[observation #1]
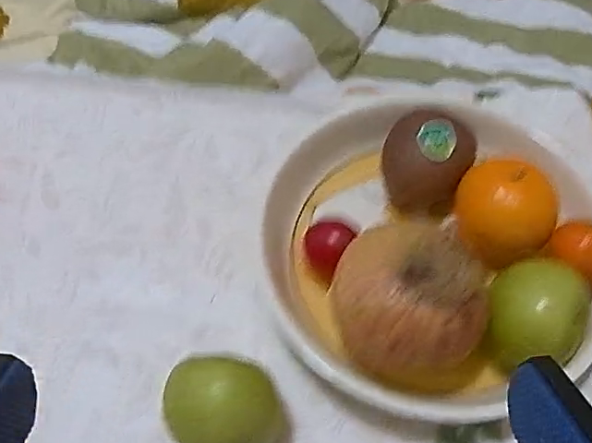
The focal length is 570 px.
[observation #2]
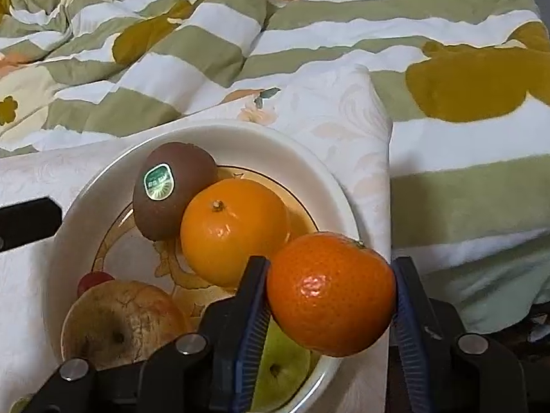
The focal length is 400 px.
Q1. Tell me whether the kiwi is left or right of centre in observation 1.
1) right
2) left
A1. 1)

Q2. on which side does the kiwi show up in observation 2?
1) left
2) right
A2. 1)

